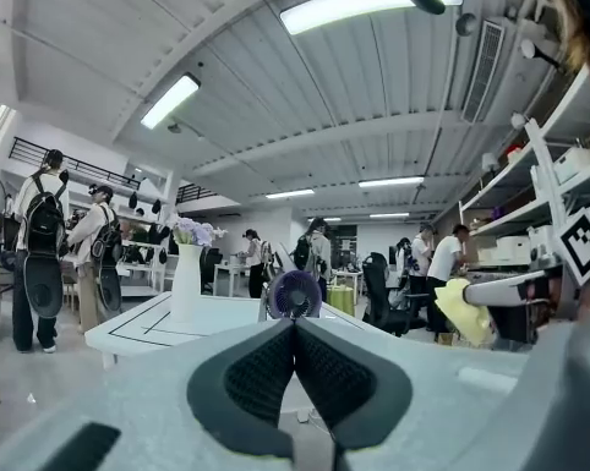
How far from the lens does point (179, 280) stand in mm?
511

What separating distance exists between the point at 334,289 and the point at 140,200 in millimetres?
3558

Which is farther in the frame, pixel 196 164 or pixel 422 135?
pixel 196 164

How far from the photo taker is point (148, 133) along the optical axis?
2481 mm

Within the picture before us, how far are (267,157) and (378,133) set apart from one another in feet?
6.212

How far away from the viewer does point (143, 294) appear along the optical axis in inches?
105.54

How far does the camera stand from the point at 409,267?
3.040 meters

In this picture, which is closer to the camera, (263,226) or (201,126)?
(201,126)

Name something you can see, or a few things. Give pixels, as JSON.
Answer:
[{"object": "cloth", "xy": [462, 308]}]

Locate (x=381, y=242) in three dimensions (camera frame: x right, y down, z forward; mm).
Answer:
(2635, 238, 5359)

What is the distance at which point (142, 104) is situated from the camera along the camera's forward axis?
1.785 meters

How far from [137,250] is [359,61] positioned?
13.523 ft

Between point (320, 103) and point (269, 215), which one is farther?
point (269, 215)

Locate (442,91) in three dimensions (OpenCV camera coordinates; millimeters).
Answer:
(1758, -1691, 1475)

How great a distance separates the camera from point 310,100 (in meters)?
2.008

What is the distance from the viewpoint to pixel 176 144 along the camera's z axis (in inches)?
115.65

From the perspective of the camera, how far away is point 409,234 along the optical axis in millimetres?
5127

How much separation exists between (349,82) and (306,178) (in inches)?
103.32
